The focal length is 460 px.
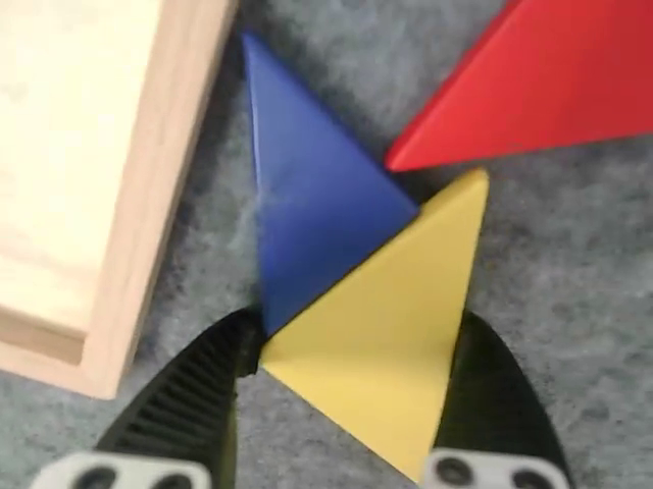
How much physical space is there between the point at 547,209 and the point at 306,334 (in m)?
0.061

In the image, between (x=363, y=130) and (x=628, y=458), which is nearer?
(x=363, y=130)

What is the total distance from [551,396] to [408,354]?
0.163ft

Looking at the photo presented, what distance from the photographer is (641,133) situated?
0.305 ft

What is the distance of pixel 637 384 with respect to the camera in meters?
0.124

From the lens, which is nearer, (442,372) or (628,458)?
(442,372)

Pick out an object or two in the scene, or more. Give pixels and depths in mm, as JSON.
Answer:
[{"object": "red triangle", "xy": [541, 92], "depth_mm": 84}, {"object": "yellow triangle", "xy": [378, 337], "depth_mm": 107}, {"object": "dark blue triangle", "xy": [307, 195], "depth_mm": 96}]

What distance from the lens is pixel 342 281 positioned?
4.08 inches

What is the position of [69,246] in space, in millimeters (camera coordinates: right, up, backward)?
(-59, -2, -110)

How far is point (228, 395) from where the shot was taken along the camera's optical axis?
92mm

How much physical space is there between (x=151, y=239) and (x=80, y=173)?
2.1 centimetres

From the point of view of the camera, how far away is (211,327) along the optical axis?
4.27 inches

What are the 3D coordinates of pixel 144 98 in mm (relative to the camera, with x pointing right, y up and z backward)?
(-33, 26, -87)

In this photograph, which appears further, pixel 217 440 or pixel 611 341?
pixel 611 341

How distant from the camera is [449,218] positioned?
94mm

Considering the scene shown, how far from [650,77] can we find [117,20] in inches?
3.78

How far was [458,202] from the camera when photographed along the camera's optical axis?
9.2 centimetres

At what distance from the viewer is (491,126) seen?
0.286 feet
